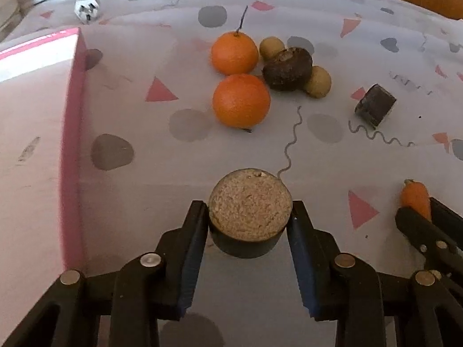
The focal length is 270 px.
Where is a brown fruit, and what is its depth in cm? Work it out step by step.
Position in the image: (288, 71)
Edges: (263, 68), (312, 68)
Size in the image = 312 − 263 = 49 px
Actual size ≈ 4.0 cm
Depth = focal length × actual size / size in the image = 270 × 4.0 / 49 = 22.0 cm
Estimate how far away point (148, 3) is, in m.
0.305
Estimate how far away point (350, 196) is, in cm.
17.1
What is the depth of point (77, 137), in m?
0.157
